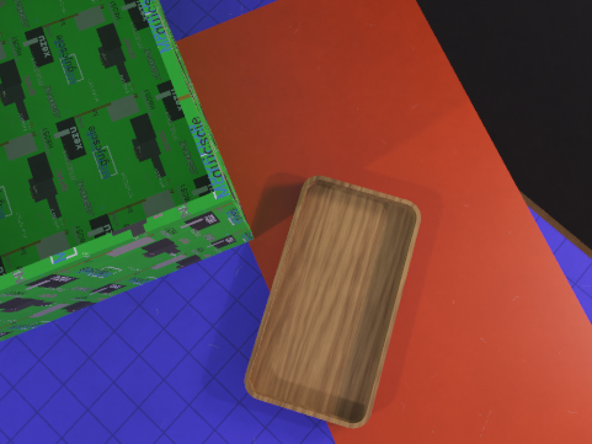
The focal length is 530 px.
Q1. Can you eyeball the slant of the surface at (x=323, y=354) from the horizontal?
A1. Approx. 0 degrees

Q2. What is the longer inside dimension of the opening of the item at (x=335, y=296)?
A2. Approx. 159 mm

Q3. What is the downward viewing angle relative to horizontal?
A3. Approx. 80 degrees

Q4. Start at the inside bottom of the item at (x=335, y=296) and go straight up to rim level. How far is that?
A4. Approx. 13 mm

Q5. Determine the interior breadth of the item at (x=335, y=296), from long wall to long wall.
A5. Approx. 84 mm

